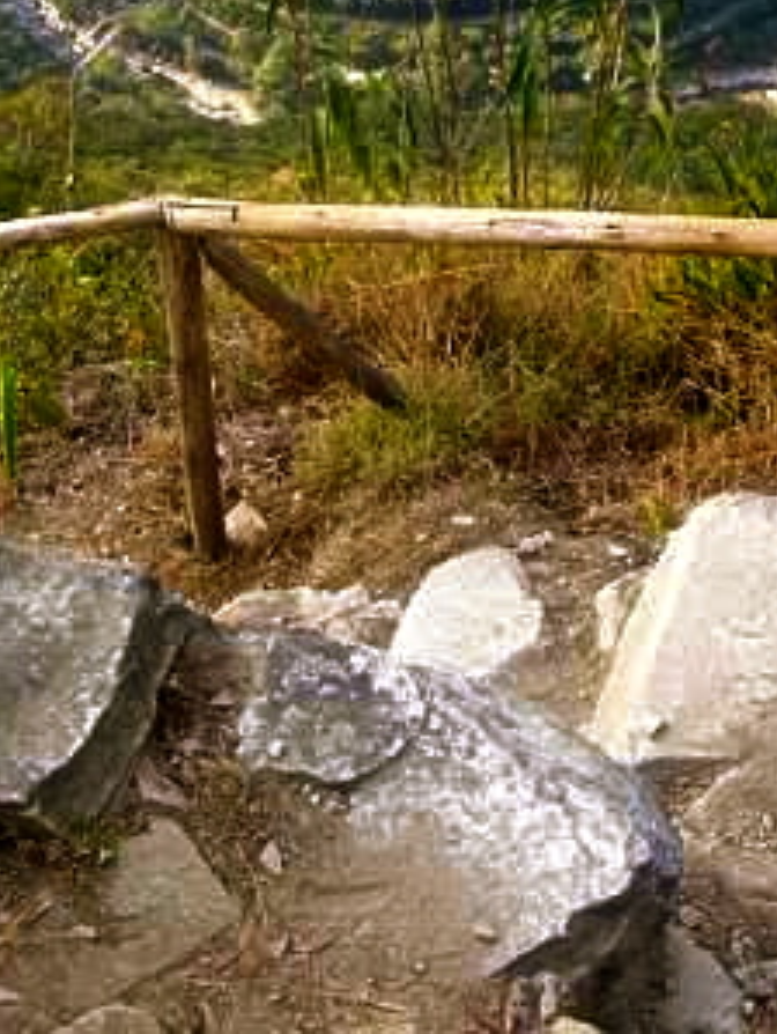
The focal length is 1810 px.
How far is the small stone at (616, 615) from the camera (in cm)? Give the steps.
Opposite edges: (640, 570), (603, 654)
Actual size: about 15.7 cm
Apparent size = sqrt((640 - 603)^2 + (654 - 570)^2) = 92 px
Depth = focal length * actual size / apparent size = 1810 * 15.7 / 92 = 308.9 cm
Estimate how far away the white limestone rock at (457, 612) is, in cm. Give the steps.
Opposite edges: (393, 633), (542, 633)
Actual size: about 26.2 cm
Apparent size = 542 - 393 = 149 px
Depth = focal length * actual size / apparent size = 1810 * 26.2 / 149 = 318.3 cm
